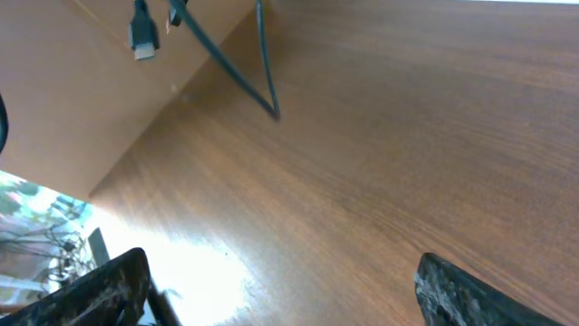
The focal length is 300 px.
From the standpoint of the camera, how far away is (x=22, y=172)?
2.382ft

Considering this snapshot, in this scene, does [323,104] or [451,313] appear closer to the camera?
[451,313]

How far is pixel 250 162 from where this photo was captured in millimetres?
587

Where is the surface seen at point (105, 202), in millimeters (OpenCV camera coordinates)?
(-483, 104, 778)

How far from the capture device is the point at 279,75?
0.682m

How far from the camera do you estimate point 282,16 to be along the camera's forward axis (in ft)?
2.657

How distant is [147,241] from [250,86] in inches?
15.90

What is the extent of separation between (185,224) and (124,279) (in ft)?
1.785

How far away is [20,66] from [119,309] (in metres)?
0.827

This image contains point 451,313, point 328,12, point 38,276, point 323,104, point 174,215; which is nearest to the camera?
point 451,313

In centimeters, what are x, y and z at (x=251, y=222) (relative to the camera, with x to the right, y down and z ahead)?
(-6.4, 10.0, 51.0)

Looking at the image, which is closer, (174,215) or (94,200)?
(174,215)

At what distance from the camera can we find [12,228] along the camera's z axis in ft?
6.552

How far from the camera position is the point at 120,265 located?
0.258ft

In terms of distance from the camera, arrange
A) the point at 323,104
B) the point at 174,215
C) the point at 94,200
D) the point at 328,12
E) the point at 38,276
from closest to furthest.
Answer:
the point at 323,104, the point at 174,215, the point at 328,12, the point at 94,200, the point at 38,276

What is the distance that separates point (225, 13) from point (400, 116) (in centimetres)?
65.9

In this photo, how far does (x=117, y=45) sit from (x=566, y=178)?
899mm

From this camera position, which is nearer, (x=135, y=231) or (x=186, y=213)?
(x=186, y=213)

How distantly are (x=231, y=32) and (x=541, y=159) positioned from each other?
2.737 ft

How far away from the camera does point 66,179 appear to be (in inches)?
31.15

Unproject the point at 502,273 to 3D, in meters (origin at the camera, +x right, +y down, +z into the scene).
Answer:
(0.222, 0.115, 0.316)

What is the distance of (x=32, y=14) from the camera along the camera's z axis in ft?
2.048

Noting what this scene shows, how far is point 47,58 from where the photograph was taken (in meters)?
0.668
